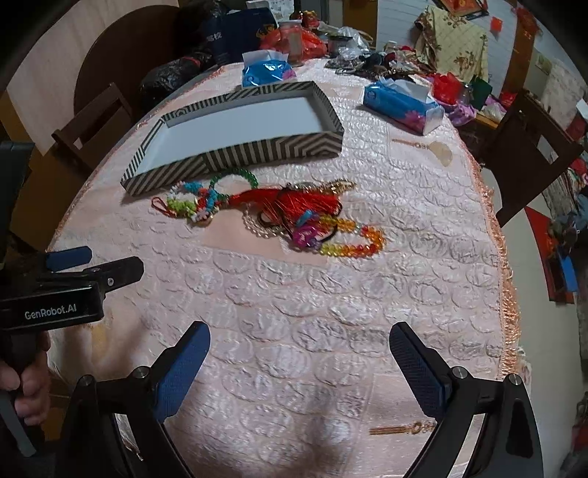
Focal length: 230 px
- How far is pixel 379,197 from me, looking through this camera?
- Approximately 0.238 meters.
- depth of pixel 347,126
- Approximately 0.315 meters.
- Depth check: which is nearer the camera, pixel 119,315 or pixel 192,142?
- Pixel 119,315.
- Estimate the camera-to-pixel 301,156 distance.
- Approximately 0.275 meters.
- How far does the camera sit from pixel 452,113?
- Approximately 1.075 meters.
